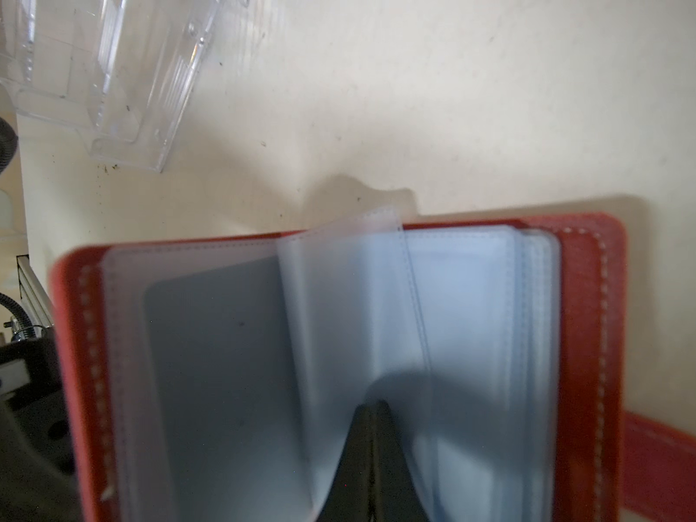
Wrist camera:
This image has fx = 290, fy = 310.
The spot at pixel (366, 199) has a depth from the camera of 3 in.
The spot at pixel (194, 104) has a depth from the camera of 5 in.
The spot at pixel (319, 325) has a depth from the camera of 4 in.
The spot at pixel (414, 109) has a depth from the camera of 3 in.
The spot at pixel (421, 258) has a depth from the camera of 3 in.
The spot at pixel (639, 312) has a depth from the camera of 2 in.
